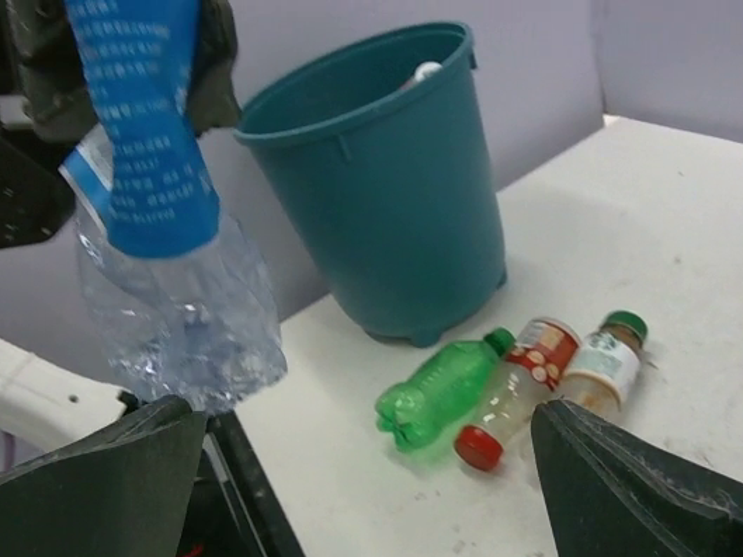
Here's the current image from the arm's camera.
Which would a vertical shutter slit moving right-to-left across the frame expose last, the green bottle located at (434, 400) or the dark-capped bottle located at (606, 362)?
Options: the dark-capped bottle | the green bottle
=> the green bottle
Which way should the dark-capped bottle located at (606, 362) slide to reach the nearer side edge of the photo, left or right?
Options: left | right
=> right
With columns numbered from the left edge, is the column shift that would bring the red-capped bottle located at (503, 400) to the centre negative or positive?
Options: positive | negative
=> negative
